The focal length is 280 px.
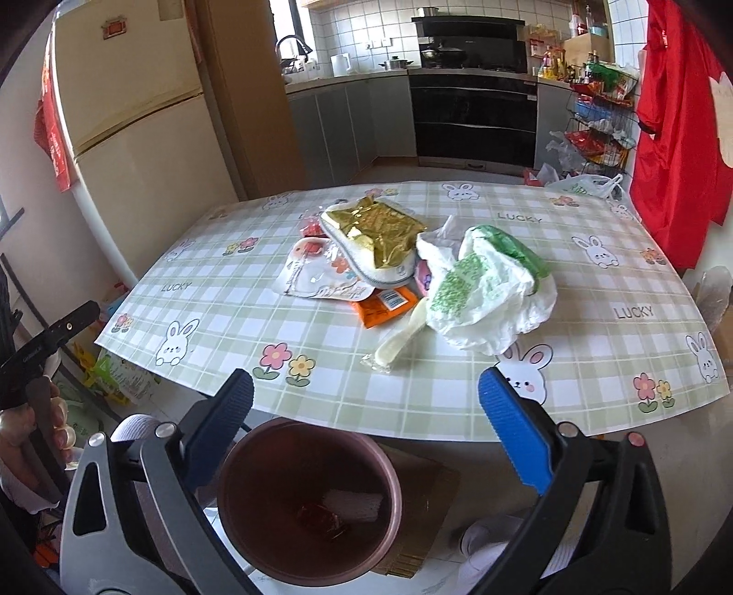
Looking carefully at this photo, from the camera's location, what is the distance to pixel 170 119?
1.839ft

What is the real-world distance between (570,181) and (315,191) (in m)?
1.208

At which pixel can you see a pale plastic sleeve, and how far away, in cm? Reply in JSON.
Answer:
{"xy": [399, 343], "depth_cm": 30.0}

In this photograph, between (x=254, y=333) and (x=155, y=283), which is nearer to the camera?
(x=254, y=333)

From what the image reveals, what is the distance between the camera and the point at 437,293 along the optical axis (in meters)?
0.261

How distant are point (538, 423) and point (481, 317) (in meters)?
0.186

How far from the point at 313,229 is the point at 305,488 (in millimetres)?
498

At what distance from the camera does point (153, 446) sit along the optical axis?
53mm

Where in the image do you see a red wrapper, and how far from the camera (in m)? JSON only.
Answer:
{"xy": [321, 517], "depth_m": 0.417}

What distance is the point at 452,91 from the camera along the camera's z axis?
152.8cm

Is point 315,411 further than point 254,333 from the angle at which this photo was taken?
No

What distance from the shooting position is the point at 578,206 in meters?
0.494

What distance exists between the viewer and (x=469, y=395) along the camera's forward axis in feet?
0.841

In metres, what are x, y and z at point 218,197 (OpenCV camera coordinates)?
(-0.505, -0.326, 0.828)

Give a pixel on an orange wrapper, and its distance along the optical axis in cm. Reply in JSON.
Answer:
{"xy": [385, 309], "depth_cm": 35.3}

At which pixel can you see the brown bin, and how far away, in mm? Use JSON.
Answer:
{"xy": [257, 458], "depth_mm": 360}

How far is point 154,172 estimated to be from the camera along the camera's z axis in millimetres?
578

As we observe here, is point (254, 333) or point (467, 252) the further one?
point (254, 333)

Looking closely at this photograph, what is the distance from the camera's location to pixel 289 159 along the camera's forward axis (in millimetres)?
1042

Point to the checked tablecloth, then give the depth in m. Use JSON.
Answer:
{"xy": [596, 330], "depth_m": 0.273}

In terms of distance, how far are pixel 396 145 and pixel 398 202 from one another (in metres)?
1.732

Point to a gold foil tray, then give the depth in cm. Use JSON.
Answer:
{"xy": [376, 234], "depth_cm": 34.4}

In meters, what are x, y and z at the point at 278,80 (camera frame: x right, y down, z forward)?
(-0.350, -0.839, 0.840)
